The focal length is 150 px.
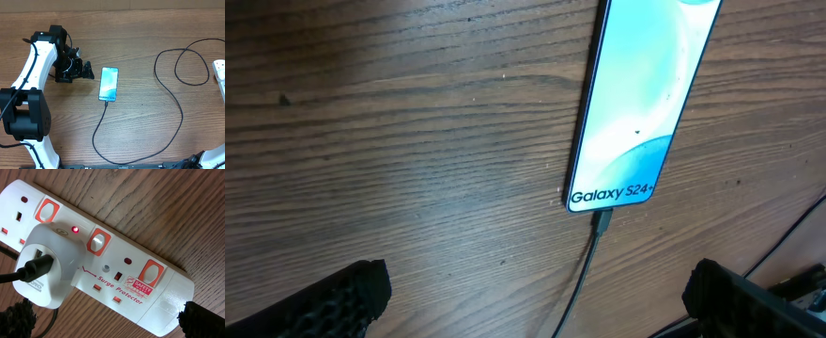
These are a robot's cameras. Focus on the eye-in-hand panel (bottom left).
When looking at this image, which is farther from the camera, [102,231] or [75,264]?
[102,231]

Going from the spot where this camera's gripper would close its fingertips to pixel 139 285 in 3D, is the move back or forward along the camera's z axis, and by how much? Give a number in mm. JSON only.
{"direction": "forward", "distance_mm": 41}

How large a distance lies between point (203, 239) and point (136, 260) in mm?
65

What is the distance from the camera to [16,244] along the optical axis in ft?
0.50

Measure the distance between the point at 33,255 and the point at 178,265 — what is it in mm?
130

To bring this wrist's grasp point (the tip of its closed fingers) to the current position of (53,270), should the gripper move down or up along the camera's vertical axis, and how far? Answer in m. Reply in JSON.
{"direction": "up", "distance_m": 0.023}

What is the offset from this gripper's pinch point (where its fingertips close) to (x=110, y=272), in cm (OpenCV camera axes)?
(-0.1, -1.8, 4.4)

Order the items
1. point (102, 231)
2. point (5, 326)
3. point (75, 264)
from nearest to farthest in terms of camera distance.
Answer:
point (5, 326) → point (75, 264) → point (102, 231)

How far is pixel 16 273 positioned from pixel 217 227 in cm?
16.0

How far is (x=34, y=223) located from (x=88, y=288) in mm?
81

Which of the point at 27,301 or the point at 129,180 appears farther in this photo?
the point at 129,180

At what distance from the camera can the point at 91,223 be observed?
0.448 feet

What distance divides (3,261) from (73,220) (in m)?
0.13

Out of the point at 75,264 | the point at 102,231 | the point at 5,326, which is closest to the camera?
the point at 5,326

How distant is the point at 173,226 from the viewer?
0.14 m

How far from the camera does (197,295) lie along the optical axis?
157 millimetres

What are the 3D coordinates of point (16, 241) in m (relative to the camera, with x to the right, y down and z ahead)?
(-0.096, -0.012, 0.150)

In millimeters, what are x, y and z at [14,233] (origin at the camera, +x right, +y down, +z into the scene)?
(-97, -19, 148)

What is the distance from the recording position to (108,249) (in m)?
0.14

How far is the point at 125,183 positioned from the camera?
140 mm

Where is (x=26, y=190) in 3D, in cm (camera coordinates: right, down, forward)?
(-7.9, -5.8, 13.7)

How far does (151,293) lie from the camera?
13.6cm

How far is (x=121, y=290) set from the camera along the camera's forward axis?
5.58 inches

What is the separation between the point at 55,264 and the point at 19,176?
0.12 metres

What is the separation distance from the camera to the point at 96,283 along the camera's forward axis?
0.14 metres

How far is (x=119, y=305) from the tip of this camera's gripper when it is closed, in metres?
0.06
